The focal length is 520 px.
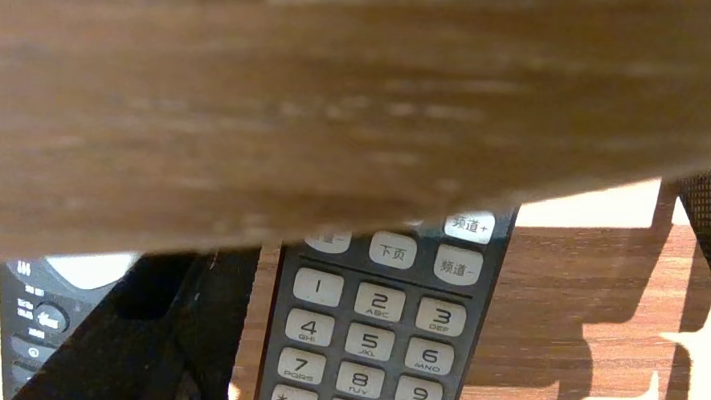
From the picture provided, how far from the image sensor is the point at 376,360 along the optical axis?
0.12 metres

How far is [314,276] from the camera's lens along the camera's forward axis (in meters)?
0.12

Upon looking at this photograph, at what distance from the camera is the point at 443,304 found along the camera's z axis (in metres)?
0.12

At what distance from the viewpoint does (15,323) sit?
138mm

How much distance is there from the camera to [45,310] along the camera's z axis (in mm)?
135

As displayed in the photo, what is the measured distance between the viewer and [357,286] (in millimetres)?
121

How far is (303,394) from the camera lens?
0.13 meters

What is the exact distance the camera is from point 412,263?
116 millimetres
